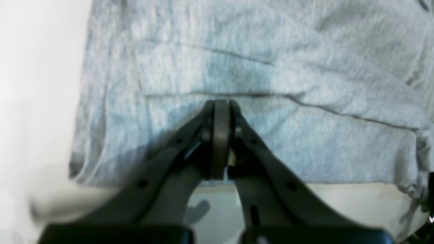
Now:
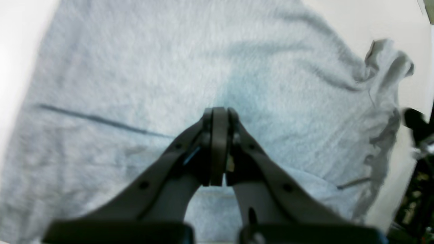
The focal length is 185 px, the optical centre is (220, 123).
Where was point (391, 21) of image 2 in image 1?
out of view
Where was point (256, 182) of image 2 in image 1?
on the gripper
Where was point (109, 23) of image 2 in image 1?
out of view
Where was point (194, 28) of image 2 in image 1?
out of view
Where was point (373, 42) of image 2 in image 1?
out of view
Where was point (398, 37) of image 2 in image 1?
out of view
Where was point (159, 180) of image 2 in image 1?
on the gripper
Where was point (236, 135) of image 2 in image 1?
on the gripper
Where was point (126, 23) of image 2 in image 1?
out of view
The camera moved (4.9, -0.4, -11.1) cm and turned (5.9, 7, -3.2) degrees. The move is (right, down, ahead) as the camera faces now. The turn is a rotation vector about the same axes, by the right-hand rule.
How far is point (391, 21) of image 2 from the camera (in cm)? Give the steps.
Same point in image 1: out of view, so can't triangulate
Depth ≈ 35.6 cm
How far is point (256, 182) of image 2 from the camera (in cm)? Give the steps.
Same point in image 1: it moves with the camera, so can't triangulate
Depth ≈ 7.5 cm
